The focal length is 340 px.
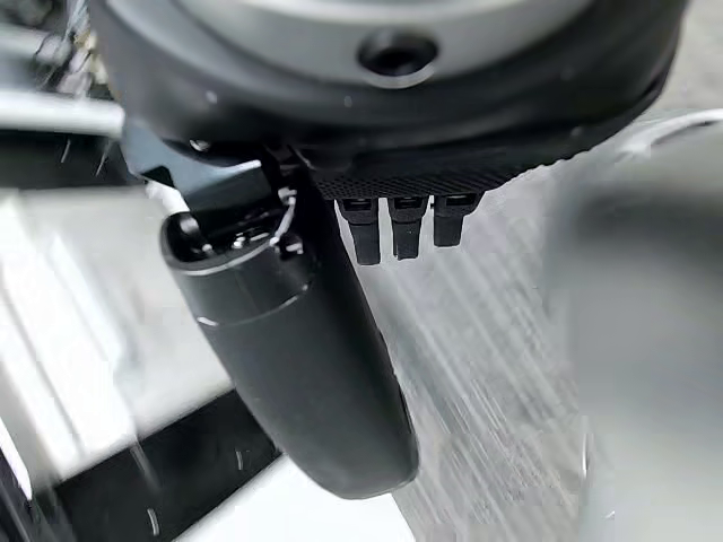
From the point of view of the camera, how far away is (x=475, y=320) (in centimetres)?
62.2

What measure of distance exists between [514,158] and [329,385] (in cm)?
5.8

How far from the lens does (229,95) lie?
0.044 meters

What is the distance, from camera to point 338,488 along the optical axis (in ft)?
0.315

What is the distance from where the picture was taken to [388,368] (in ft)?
0.288

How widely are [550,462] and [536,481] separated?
0.181ft

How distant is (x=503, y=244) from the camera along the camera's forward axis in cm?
56.9

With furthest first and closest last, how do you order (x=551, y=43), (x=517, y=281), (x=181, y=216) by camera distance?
(x=517, y=281)
(x=181, y=216)
(x=551, y=43)

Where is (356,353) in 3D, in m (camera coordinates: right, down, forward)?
(-0.001, 0.016, 0.075)

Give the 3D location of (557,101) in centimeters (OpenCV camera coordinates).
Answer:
(2.8, -2.6, 4.9)

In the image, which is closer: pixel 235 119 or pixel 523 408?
pixel 235 119

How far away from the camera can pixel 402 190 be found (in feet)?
0.269

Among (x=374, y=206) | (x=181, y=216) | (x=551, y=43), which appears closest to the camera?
(x=551, y=43)

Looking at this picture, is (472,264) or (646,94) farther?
(472,264)

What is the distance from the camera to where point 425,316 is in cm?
67.1

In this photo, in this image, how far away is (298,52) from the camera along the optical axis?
0.133ft

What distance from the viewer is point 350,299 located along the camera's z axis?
0.240 feet

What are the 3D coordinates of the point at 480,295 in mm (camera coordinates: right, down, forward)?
(214, 23, 607)

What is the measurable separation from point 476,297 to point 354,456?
0.566 metres

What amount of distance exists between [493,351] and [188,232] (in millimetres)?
632

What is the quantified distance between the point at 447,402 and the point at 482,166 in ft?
2.281

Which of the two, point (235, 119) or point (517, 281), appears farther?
point (517, 281)

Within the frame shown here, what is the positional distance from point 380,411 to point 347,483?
0.082 ft
